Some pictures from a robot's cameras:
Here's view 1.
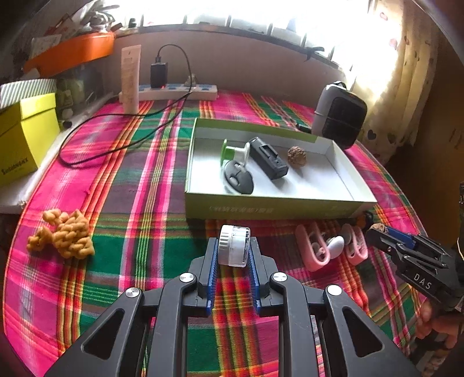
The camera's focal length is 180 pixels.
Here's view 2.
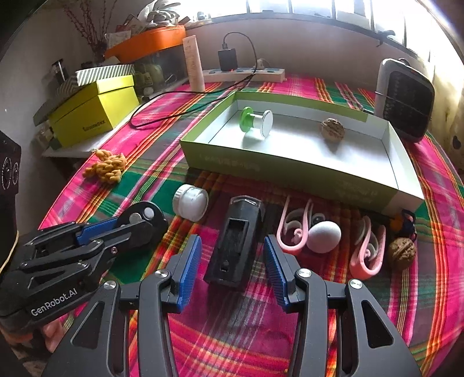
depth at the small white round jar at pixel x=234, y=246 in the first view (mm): 106
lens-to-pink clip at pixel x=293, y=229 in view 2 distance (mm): 120
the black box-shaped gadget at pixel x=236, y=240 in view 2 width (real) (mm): 24
